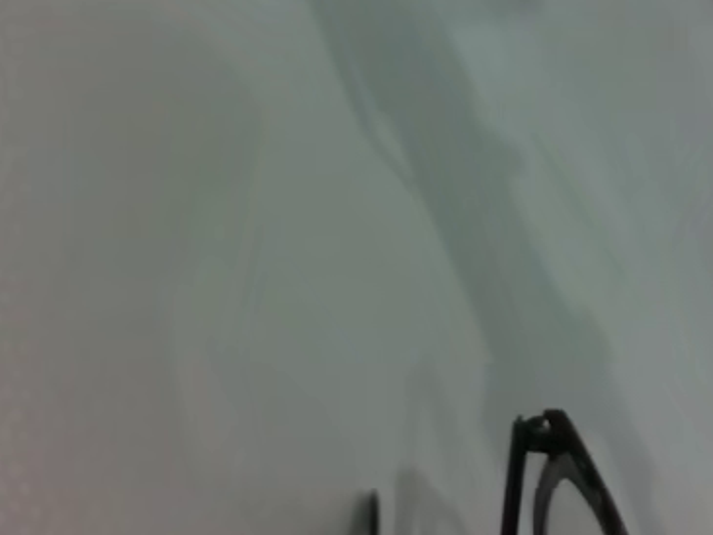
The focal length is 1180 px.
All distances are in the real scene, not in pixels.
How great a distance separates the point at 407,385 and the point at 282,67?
7.4 cm

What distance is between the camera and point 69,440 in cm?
17.9

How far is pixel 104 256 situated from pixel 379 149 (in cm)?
10.1

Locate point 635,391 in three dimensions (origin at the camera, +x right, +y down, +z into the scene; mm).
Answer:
(87, 39, 366)

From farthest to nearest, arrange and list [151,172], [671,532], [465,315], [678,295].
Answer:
[678,295]
[671,532]
[465,315]
[151,172]

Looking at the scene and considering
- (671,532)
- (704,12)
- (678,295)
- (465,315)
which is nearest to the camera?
(465,315)

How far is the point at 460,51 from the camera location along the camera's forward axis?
0.334 m

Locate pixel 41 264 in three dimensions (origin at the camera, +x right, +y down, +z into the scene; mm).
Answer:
(-48, -1, 184)

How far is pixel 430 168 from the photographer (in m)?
0.298

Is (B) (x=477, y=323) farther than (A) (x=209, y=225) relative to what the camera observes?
Yes

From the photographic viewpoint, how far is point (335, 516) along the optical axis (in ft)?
0.739

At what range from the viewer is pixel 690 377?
40.9 cm

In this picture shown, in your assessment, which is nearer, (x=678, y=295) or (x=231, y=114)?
(x=231, y=114)

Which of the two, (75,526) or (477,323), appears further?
(477,323)

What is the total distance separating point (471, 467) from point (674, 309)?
0.564ft

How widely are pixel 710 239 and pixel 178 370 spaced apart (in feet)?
1.064

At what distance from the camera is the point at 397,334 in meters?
0.262

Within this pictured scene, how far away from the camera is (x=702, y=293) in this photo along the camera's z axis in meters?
0.445

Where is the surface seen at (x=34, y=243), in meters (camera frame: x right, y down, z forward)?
(-0.049, -0.004, 0.184)

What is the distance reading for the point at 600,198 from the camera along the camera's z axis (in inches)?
15.47

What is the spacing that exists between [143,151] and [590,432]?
172 millimetres

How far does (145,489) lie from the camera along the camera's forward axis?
0.188 metres
